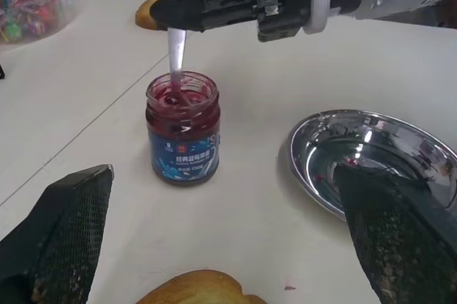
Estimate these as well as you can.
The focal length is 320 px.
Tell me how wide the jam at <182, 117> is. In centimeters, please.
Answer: approx. 5.1 centimeters
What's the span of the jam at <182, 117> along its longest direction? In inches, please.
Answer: approx. 3.5 inches
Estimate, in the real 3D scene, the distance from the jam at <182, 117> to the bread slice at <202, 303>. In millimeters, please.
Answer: approx. 117 millimeters
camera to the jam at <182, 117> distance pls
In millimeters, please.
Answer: approx. 222 millimeters
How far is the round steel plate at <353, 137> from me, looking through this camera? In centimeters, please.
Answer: approx. 29.4 centimeters
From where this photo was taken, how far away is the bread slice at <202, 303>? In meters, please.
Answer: approx. 0.181 meters
